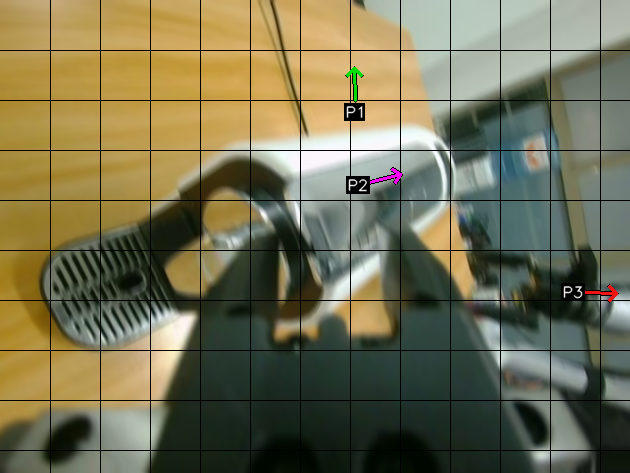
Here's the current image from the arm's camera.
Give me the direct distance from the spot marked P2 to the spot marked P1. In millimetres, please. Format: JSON {"result_mm": 512}
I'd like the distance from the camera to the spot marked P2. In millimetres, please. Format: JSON {"result_mm": 180}
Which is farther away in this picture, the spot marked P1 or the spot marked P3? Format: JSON {"result": "spot marked P1"}
